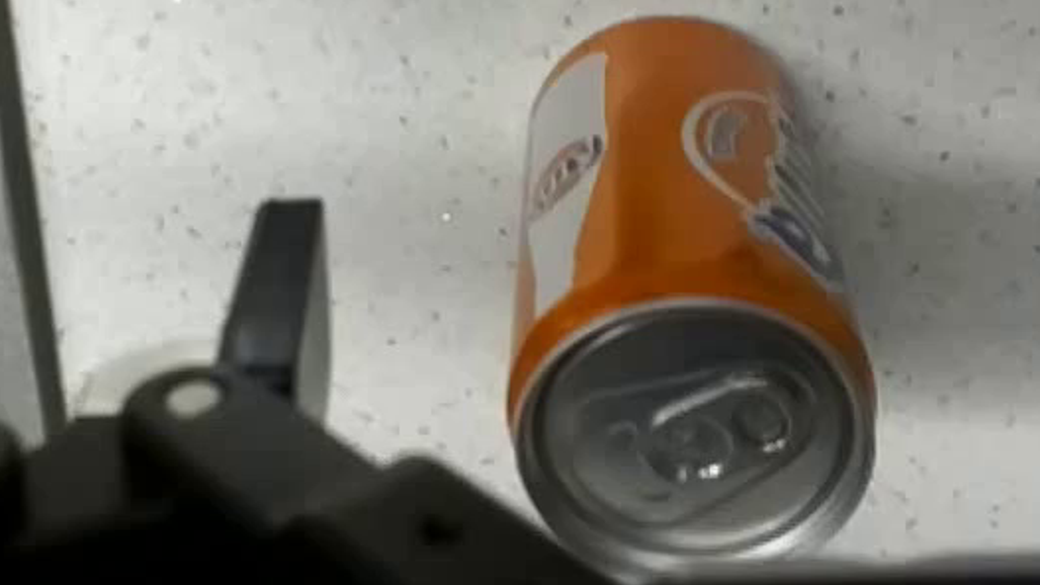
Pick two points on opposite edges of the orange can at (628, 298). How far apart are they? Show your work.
Actual size ≈ 5.0 cm
Endpoints: (515, 318), (835, 262)
Apparent size = √((835 − 515)² + (318 − 262)²) = 325 px
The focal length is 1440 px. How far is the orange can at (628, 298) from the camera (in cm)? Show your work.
Distance from the camera = focal length × actual size / apparent size = 1440 × 5.0 / 325 = 22.2 cm
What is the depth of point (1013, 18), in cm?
29.2
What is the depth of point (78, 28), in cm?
31.4
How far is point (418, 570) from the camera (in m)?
0.086
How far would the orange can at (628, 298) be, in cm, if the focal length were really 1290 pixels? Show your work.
Distance from the camera = focal length × actual size / apparent size = 1290 × 5.0 / 325 = 19.8 cm
